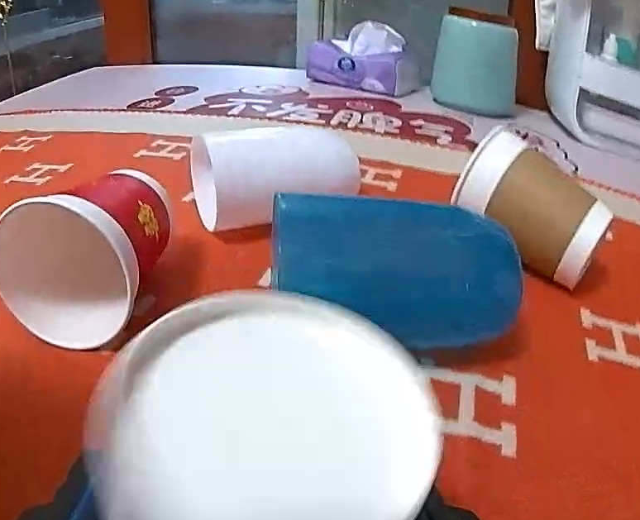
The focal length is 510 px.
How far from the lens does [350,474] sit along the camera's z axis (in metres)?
0.07

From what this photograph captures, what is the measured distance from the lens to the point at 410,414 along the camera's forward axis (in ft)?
0.28

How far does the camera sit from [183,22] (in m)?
0.82

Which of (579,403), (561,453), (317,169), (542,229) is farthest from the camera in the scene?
(317,169)

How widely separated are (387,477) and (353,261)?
116 millimetres

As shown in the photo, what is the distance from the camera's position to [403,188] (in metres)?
0.38

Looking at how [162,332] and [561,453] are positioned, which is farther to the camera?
[561,453]

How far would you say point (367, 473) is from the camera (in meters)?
0.08

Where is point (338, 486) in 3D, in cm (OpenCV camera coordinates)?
(0.4, 3.5, 7.4)

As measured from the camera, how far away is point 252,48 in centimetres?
83.7

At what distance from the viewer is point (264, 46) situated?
0.83 m

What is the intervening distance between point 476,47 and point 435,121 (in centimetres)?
12.7

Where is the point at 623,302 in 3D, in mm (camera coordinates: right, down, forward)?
(190, 19, 276)

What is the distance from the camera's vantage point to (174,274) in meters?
0.26

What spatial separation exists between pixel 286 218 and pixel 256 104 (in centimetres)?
42.9

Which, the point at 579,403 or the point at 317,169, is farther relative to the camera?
the point at 317,169

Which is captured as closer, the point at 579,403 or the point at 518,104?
the point at 579,403

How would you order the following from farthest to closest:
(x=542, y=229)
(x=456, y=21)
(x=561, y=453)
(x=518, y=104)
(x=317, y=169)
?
1. (x=518, y=104)
2. (x=456, y=21)
3. (x=317, y=169)
4. (x=542, y=229)
5. (x=561, y=453)

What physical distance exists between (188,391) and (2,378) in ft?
0.51

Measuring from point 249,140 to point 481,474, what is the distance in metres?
0.21

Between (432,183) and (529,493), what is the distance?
0.905ft

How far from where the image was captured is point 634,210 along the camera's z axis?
41.6 cm

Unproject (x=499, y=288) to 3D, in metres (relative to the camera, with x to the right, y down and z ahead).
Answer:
(0.073, 0.010, 0.197)
